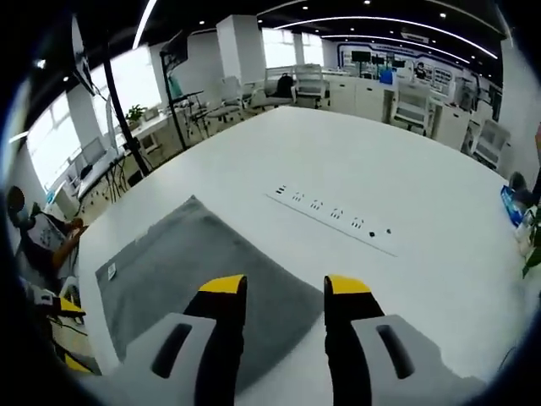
Question: Depth estimate for the spot at pixel <376, 272>, please. Report lengths in inches. Use a full sentence.
Answer: The z-distance from the camera to the spot at pixel <376, 272> is 8.6 in.

Question: what is distance of the white table seen at <338, 169> to the camera
Report lengths in inches. Use a full sentence.
Answer: Looking through the camera, the white table seen at <338, 169> is about 16.3 in away.

Question: distance from camera to the recessed socket strip seen at <331, 216>? Report lengths in inches. Use a full sentence.
Answer: The depth of the recessed socket strip seen at <331, 216> is 12.2 in.

